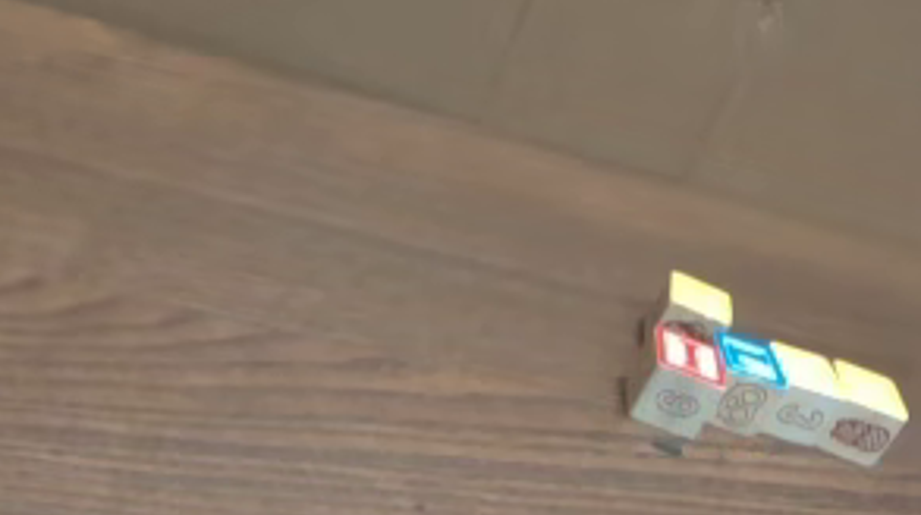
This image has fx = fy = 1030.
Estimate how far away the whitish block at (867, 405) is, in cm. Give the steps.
Actual size ≈ 4.1 cm
Endpoints: (856, 463), (874, 373)
Size in the image = √((874 − 856)² + (463 − 373)²) = 92 px
Distance = focal length × actual size / size in the image = 1030 × 4.1 / 92 = 45.9 cm
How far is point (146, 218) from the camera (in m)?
0.44
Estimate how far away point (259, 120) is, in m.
0.55
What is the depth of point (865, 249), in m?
0.68
